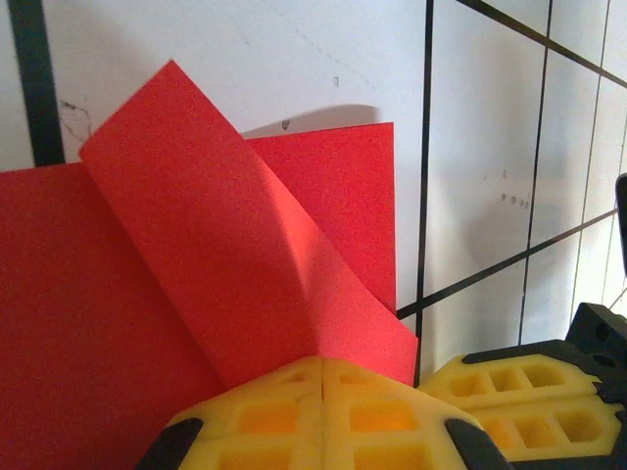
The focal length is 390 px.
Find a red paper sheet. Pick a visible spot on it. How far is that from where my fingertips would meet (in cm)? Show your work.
Where the fingertips would meet: pixel (317, 378), depth ≈ 9.4 cm
Red paper sheet: pixel (260, 286), depth ≈ 7.5 cm
Forward = object depth − fingertip depth = 7.5 − 9.4 = -1.9 cm
Right of the fingertips ≈ -1.1 cm
Down from the fingertips ≈ -2.5 cm
Distance = √(forward² + right² + down²) = √((-1.9)² + (-1.1)² + (-2.5)²) = 3.3 cm
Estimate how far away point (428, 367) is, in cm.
14.2
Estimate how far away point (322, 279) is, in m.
0.085
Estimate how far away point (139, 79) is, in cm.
6.3
